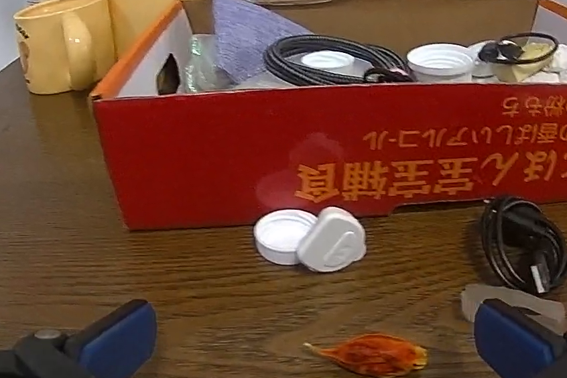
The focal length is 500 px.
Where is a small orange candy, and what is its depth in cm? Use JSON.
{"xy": [385, 357], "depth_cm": 16.3}
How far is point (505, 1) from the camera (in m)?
0.411
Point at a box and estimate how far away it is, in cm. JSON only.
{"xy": [370, 148], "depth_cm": 22.1}
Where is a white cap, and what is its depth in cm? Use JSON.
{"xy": [332, 245], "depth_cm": 20.5}
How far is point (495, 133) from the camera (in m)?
0.222
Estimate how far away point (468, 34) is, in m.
0.428
